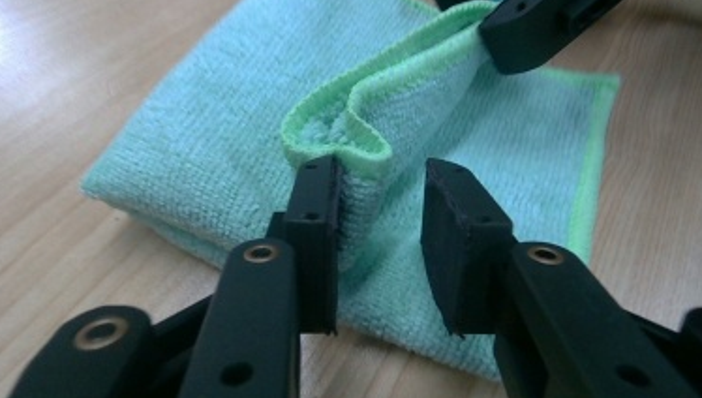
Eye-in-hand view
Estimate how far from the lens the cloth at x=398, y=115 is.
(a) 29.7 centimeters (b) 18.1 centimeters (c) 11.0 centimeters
c

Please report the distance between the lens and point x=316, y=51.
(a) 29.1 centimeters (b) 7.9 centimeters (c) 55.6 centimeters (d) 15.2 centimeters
d

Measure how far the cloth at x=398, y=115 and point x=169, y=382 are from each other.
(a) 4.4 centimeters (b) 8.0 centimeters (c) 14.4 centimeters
b

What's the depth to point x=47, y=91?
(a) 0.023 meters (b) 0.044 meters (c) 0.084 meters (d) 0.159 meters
d

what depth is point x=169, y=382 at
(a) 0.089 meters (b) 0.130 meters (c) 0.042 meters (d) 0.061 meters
d

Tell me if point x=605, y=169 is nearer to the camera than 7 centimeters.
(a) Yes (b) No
b

